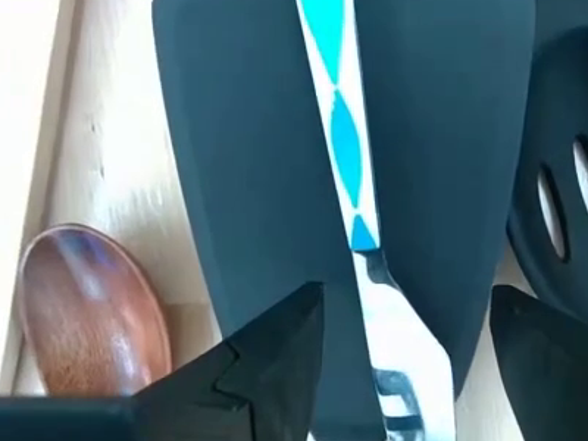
Prompt: Tell me whether the jaws would still fall short of the dark wooden spoon bowl at (90, 307) once pushed 2.6 cm along their axis.
Response: No.

Prompt: What lateral offset do the fingertips have to make up to be aligned with the blue-and-white patterned handle at (341, 93) in centimetres?
Response: Left: 1.5 cm.

Prompt: left or right of the gripper, the dark wooden spoon bowl at (90, 307)?
Response: Left.

